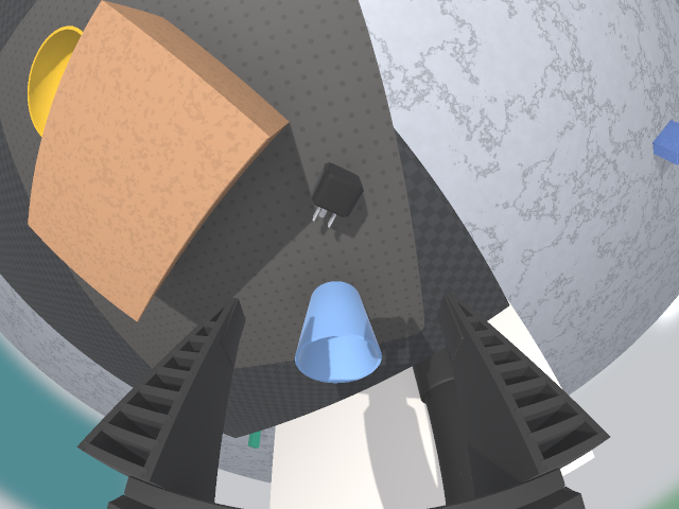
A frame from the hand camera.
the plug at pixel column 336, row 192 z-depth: 0.187 m
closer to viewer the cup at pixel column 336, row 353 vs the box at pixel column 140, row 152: the box
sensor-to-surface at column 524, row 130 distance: 0.898 m
